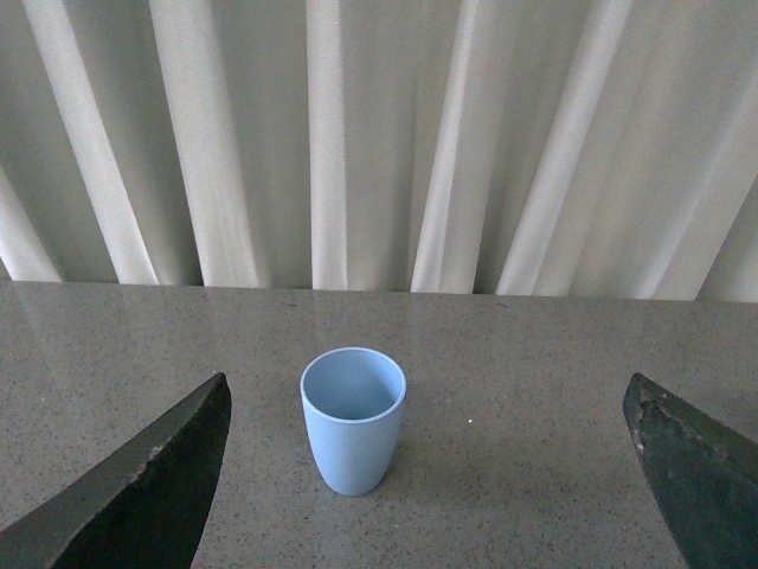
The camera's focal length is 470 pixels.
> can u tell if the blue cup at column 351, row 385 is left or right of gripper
left
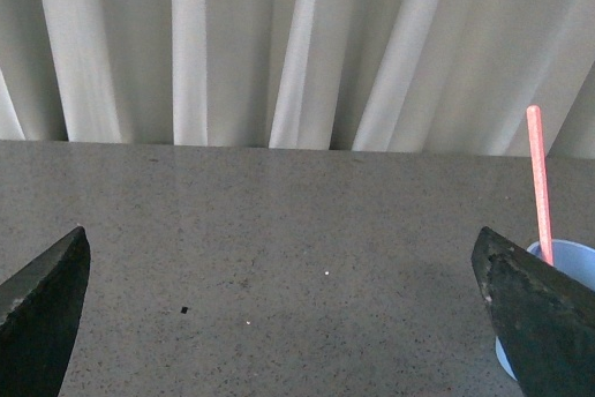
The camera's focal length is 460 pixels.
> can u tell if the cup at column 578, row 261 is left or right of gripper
right
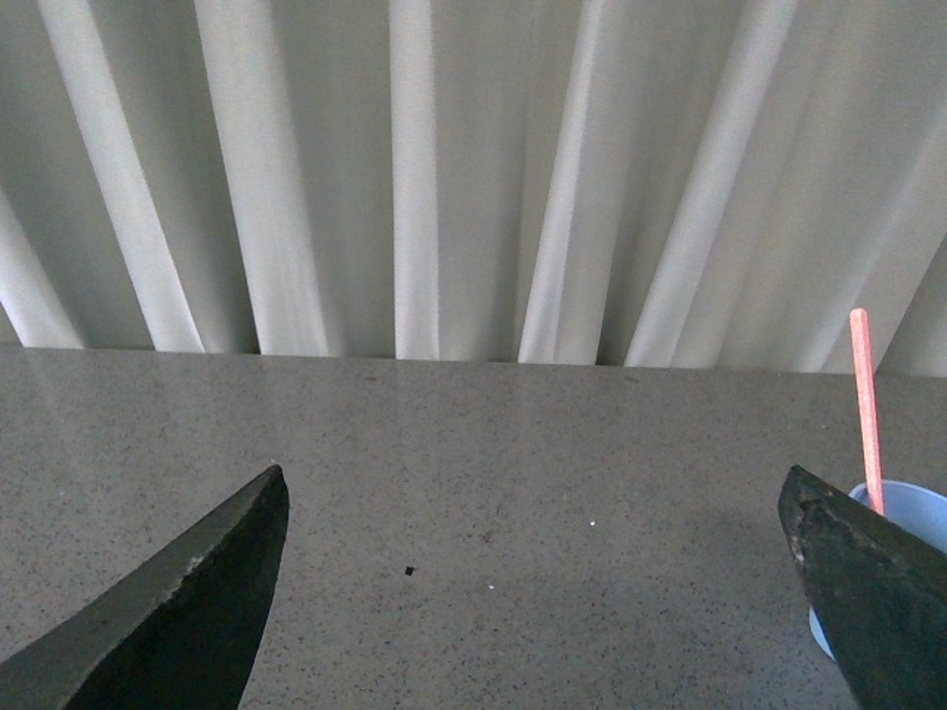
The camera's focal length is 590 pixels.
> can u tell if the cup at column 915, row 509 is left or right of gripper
right
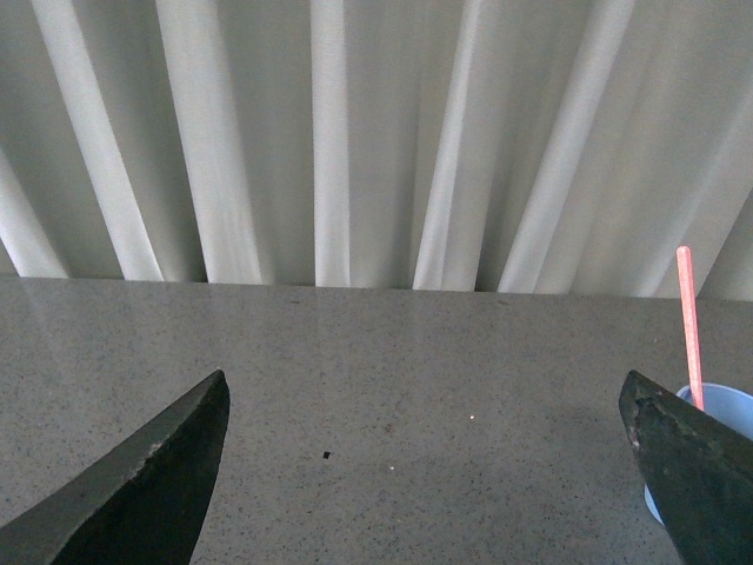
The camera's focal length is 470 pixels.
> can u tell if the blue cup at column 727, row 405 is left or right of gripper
right
